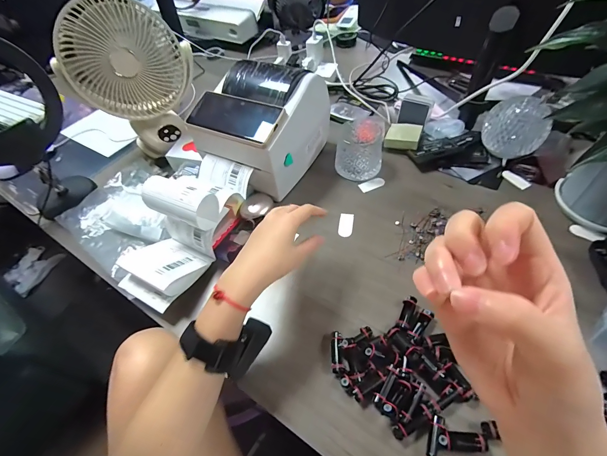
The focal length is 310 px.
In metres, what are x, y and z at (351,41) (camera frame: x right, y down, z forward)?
(0.149, -0.577, 0.953)

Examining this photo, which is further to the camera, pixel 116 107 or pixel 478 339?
pixel 116 107

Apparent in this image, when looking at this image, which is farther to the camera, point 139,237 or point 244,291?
point 139,237

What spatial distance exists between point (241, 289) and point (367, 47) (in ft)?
2.899

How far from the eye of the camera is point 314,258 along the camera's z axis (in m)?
0.498

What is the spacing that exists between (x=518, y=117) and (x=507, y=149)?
0.055 m

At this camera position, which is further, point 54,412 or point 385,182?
point 54,412

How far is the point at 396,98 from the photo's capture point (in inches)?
29.43

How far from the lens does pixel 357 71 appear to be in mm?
783

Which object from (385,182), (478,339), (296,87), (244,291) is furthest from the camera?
(385,182)

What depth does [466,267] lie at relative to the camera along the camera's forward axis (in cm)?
15.6

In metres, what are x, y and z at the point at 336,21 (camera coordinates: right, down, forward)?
(0.114, -0.706, 1.050)

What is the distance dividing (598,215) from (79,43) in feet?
2.935

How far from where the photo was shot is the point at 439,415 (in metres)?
0.337

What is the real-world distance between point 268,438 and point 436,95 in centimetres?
111.9

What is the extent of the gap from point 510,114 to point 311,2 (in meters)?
0.676

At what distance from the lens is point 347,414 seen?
0.354 meters

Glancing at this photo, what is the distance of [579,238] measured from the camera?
0.457 meters

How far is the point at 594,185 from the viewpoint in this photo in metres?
0.439

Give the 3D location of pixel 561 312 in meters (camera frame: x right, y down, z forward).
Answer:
(0.130, 0.042, 0.151)

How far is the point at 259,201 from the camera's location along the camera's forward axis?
0.554m

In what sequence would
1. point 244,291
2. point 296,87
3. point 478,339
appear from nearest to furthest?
point 478,339 → point 244,291 → point 296,87

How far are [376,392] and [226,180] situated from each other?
0.390 metres
